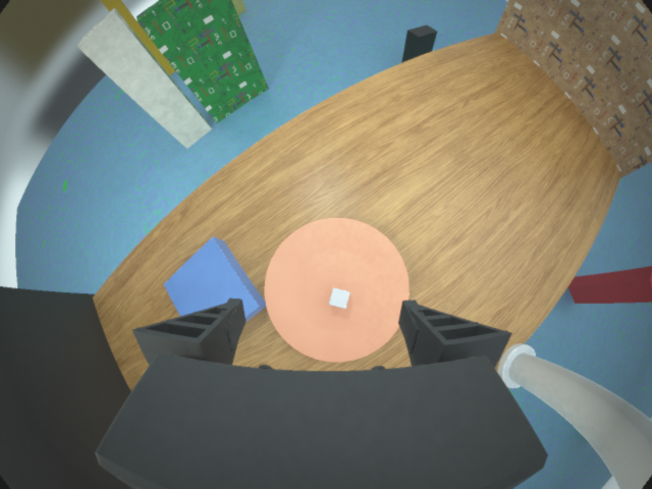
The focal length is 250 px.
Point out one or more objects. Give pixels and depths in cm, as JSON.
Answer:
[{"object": "cube", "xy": [339, 297], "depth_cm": 37.9}, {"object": "plate", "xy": [326, 268], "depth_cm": 41.6}, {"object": "box", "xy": [212, 281], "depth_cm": 39.0}]

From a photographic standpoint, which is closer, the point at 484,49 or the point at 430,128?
the point at 430,128

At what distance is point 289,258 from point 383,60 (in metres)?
1.898

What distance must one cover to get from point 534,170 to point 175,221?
2.668 ft

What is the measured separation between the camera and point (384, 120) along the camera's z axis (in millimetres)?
460

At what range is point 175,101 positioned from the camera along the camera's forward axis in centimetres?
114.5

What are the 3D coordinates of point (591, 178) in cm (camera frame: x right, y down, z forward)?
(74.1, -18.4, 38.8)

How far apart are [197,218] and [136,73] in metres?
1.169

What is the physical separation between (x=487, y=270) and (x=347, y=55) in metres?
1.944

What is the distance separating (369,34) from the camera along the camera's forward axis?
160.6 cm

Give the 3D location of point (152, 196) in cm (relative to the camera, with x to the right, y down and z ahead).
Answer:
(-129.0, -35.9, 150.9)

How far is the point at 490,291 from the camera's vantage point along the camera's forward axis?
38.3 cm

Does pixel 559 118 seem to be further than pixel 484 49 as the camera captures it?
No

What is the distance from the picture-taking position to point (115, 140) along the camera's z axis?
1.710 m

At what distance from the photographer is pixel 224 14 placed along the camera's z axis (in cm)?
84.7

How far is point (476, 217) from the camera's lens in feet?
1.342

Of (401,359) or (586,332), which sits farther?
(586,332)

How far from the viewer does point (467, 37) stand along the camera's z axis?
154.2cm
